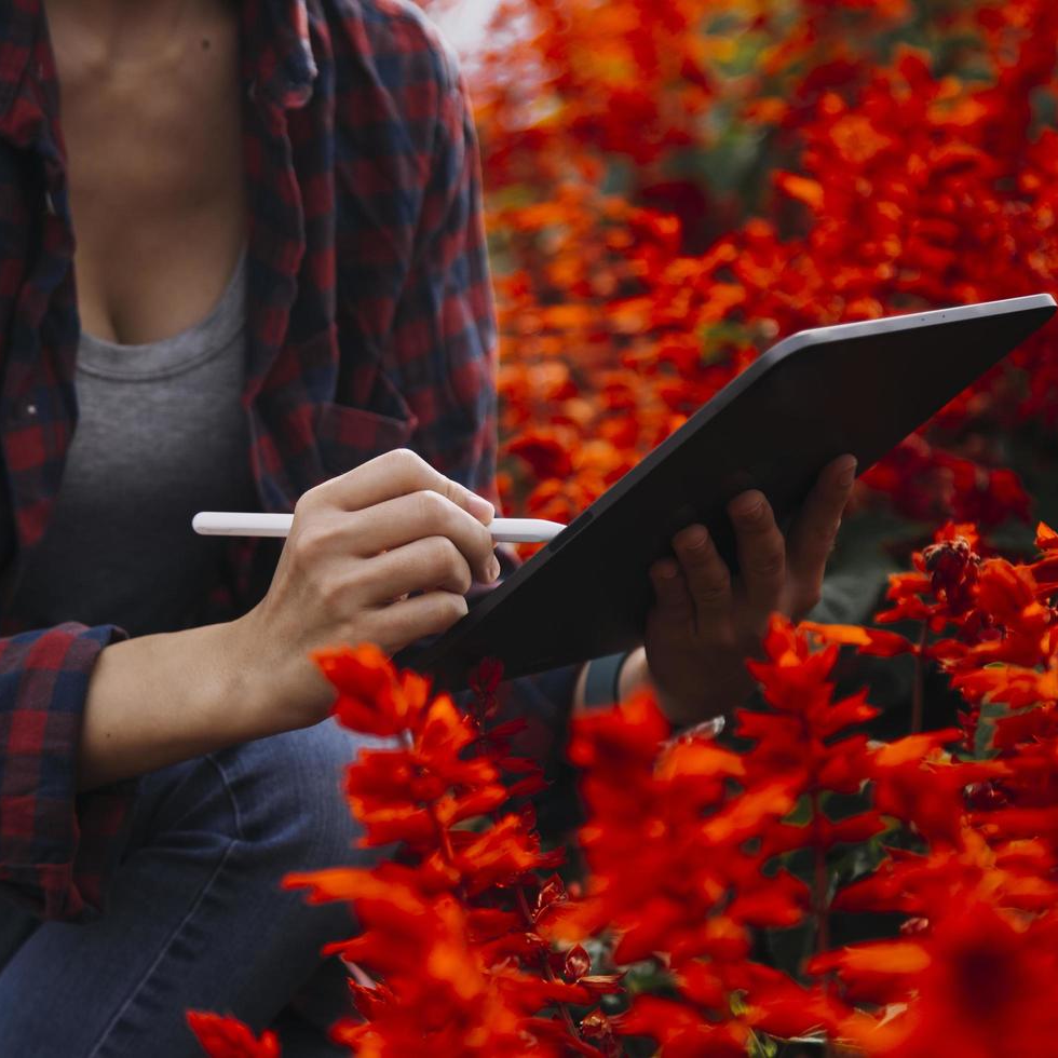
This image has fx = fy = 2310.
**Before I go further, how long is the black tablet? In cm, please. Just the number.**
28.5

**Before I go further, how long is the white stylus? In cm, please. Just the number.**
15.2

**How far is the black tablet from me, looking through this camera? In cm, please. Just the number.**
89.0

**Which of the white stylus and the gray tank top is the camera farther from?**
gray tank top

